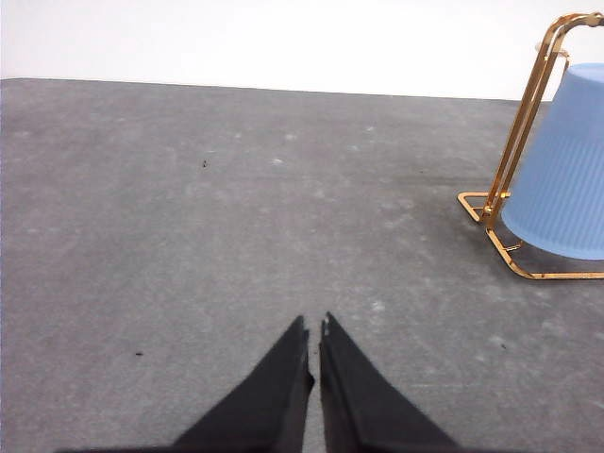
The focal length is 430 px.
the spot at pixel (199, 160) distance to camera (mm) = 461
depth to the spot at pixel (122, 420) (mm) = 212
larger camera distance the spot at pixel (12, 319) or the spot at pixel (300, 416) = spot at pixel (12, 319)
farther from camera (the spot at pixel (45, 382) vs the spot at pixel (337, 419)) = spot at pixel (45, 382)
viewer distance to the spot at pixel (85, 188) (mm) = 396
